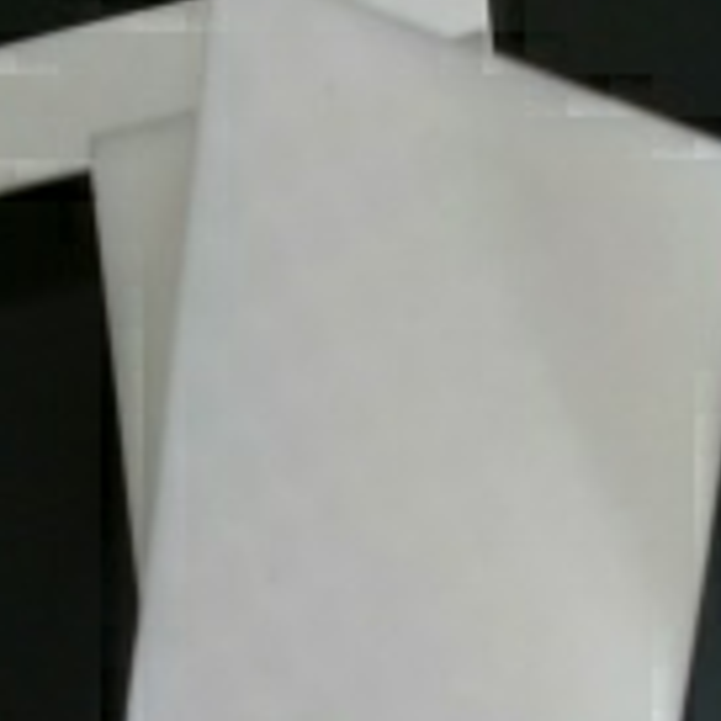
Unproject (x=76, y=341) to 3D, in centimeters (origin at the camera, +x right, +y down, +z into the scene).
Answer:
(-8.5, -0.3, 25.2)

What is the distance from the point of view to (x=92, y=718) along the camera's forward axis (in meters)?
0.260

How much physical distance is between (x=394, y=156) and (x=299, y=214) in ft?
0.035

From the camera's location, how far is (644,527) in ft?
0.310

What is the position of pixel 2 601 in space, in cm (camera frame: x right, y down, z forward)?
(-10.9, 4.1, 25.6)

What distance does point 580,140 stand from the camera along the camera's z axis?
0.296ft

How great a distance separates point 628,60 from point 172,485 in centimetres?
20.7

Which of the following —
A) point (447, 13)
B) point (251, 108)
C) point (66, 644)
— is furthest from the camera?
point (66, 644)

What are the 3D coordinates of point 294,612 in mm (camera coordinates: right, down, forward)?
(-7, 15, 91)

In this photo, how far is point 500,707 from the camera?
0.094 meters

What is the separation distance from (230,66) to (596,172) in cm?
4.0

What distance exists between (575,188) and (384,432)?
25 mm

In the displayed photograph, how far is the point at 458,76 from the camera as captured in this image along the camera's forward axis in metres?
0.088

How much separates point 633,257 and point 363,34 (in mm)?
33

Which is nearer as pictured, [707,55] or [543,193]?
[543,193]

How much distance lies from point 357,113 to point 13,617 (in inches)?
8.21

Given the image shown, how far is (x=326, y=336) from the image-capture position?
0.290ft

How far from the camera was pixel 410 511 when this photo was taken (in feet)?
0.300

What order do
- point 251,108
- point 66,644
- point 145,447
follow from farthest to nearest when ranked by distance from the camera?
point 66,644 → point 145,447 → point 251,108

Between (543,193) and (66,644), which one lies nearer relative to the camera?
(543,193)

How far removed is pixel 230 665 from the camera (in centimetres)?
9.1

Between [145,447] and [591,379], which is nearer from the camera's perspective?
[591,379]

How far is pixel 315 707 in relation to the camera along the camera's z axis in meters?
0.092
